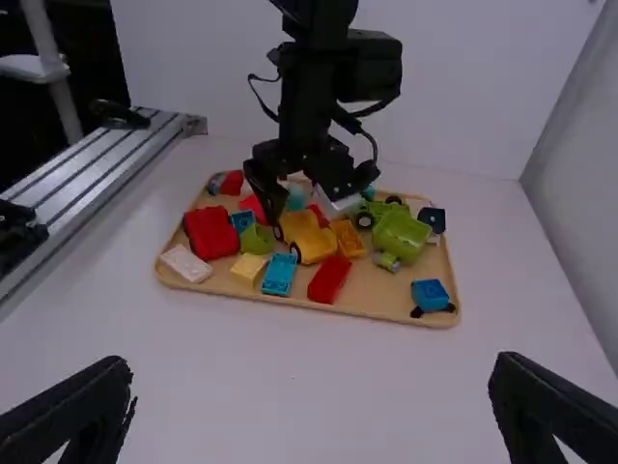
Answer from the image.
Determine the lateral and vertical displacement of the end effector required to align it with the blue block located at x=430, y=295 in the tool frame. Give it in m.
0.138 right; 0.183 down
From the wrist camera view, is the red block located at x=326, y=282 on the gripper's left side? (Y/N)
N
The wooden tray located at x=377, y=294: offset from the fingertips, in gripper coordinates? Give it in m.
0.081 right; 0.198 down; 0.323 forward
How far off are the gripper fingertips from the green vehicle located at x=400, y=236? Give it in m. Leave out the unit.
0.430
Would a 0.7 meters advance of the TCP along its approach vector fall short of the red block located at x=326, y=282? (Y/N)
N
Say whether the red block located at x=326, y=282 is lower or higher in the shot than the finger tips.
higher
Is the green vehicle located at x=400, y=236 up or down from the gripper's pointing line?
down
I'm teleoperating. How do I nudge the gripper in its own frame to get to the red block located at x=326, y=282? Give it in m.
0.017 right; 0.172 down; 0.310 forward
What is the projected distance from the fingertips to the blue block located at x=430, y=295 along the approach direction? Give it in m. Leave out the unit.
0.299
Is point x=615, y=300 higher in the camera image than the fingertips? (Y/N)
Y
